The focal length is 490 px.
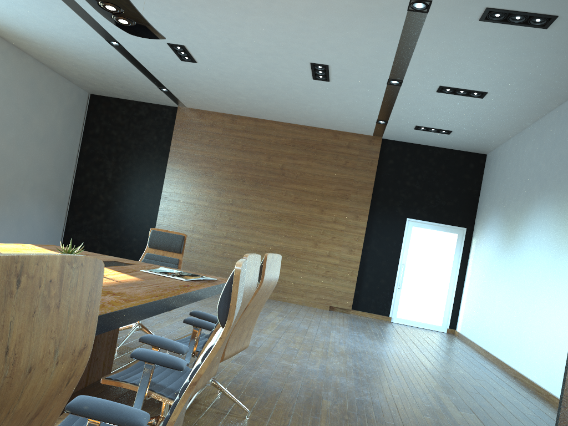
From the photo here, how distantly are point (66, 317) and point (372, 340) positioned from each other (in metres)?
6.91

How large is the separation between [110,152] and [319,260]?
520cm

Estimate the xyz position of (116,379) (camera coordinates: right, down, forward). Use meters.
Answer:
(-0.79, 0.68, 2.31)

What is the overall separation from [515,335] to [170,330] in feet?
15.3

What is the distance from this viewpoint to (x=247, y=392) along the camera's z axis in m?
3.85

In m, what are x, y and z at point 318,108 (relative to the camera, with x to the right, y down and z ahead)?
(0.63, -2.30, 8.90)

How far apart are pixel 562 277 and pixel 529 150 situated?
2.64 meters

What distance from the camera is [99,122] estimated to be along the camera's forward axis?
10951mm

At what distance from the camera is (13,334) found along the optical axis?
2.26ft

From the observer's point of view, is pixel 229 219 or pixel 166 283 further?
pixel 229 219

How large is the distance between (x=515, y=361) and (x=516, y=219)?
2.22 metres

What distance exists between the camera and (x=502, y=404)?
494cm

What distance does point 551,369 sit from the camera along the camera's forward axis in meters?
5.55

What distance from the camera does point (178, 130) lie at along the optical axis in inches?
419

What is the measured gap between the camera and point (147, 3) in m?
5.84

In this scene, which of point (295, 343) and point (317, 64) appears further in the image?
point (317, 64)

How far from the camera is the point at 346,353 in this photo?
19.9 ft

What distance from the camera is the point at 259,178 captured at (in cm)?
1040

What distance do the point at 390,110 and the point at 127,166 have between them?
5.87 meters

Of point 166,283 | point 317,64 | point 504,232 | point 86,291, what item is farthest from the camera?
point 504,232

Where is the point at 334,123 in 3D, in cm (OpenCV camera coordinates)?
(99, -222, 973)

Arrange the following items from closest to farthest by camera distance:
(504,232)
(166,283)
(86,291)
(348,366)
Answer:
(86,291) → (166,283) → (348,366) → (504,232)

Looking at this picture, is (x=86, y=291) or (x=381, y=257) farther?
(x=381, y=257)
